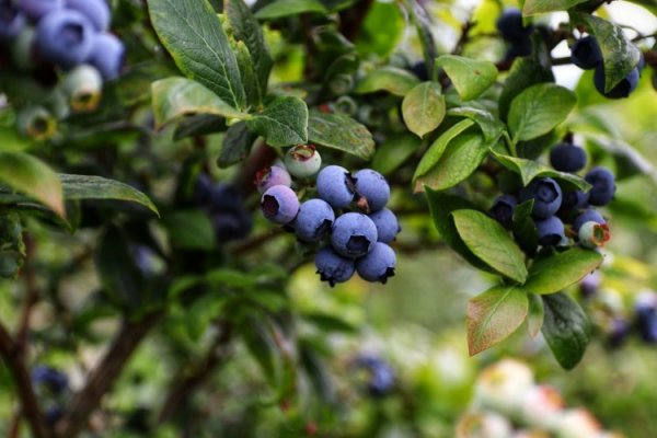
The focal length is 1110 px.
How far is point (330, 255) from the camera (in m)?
0.392
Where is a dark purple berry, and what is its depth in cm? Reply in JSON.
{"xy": [354, 234], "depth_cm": 37.9}
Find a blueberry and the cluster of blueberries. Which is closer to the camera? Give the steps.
Blueberry: at (65, 38), depth ~ 33.1 cm
Cluster of blueberries: at (334, 215), depth ~ 38.7 cm
Depths: 33.1 < 38.7
Closer to the camera: blueberry
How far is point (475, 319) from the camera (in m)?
0.393
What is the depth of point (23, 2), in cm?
33.3
